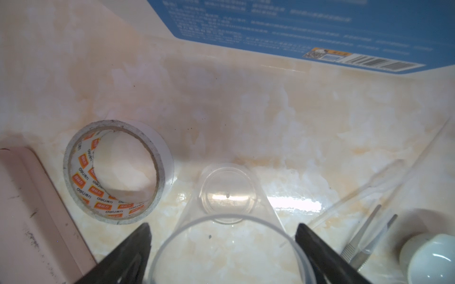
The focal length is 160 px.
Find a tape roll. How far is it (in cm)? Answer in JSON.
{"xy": [108, 209], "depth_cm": 15.2}
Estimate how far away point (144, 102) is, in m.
0.153
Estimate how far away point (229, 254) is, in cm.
17.3
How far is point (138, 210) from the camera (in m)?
0.151
